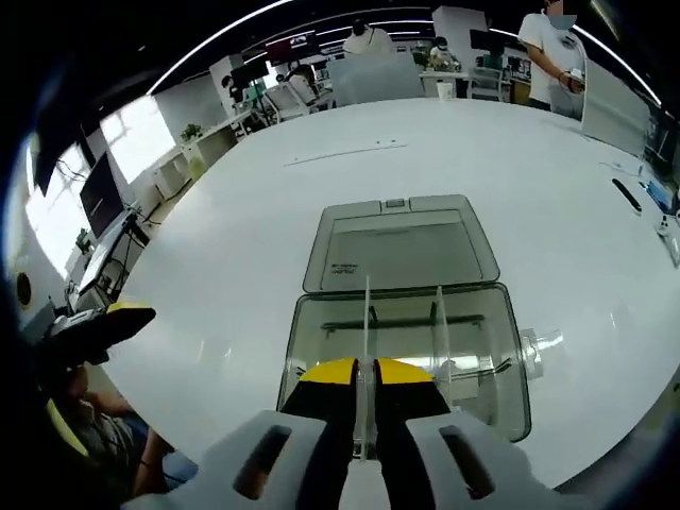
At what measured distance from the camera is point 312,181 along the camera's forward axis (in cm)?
39.5

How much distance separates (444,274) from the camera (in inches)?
7.18

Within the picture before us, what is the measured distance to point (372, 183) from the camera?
347mm

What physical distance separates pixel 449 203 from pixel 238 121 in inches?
163.63

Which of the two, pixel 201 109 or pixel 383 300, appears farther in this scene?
pixel 201 109

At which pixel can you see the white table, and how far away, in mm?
(213, 245), 335 mm

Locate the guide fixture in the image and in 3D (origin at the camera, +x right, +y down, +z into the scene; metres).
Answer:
(405, 346), at (0.039, 0.073, 0.175)

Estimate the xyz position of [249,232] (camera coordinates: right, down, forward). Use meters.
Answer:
(-0.176, -0.045, 0.332)

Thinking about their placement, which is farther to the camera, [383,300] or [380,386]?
[383,300]

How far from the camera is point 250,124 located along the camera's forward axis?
3.234m

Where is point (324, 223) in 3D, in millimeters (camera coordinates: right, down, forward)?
(-37, -39, 241)

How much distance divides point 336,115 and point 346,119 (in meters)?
0.140

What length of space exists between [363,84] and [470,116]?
1.949 feet

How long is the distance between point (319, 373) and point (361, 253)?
143 millimetres

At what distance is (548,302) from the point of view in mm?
162

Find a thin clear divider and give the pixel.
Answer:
(367,319)

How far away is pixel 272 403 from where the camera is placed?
0.159 meters

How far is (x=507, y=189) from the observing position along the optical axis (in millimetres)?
280

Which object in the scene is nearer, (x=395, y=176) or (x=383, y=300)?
(x=383, y=300)

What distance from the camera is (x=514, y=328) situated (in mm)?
120
